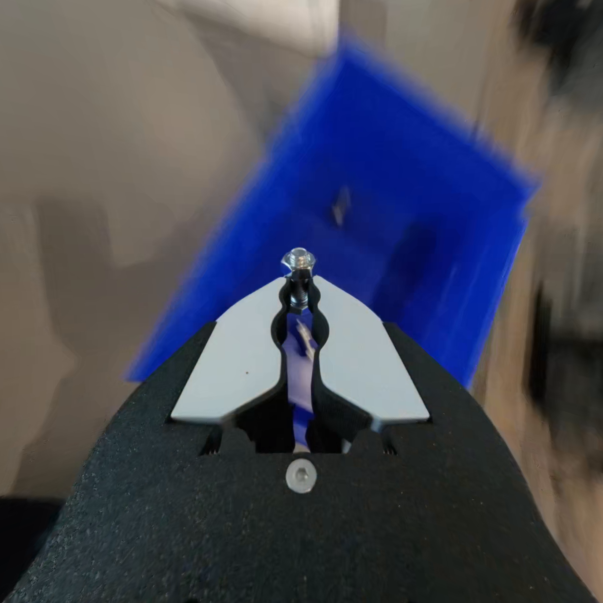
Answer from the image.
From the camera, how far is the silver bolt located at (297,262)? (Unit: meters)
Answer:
Around 0.122 metres.
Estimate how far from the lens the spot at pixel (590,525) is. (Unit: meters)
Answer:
Around 1.301 metres.
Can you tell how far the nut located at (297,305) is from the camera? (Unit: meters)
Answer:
Around 0.140 metres.
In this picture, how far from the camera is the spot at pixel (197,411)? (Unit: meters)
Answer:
Around 0.064 metres.
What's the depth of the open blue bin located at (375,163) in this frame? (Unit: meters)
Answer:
Around 0.272 metres.
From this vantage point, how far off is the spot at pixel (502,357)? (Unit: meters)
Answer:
Around 1.230 metres.
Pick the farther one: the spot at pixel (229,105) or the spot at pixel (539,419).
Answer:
The spot at pixel (539,419).
